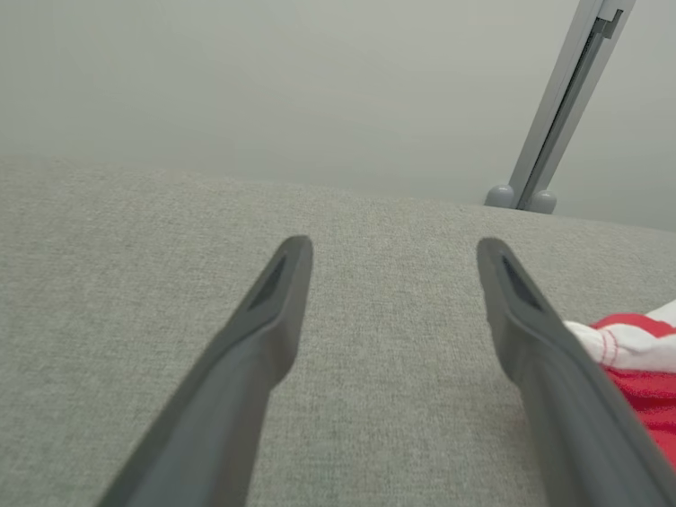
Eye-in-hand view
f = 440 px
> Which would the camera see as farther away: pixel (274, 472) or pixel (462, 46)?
Pixel (462, 46).
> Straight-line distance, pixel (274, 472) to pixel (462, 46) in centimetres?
50.6 cm.
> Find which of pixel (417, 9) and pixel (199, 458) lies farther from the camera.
Pixel (417, 9).
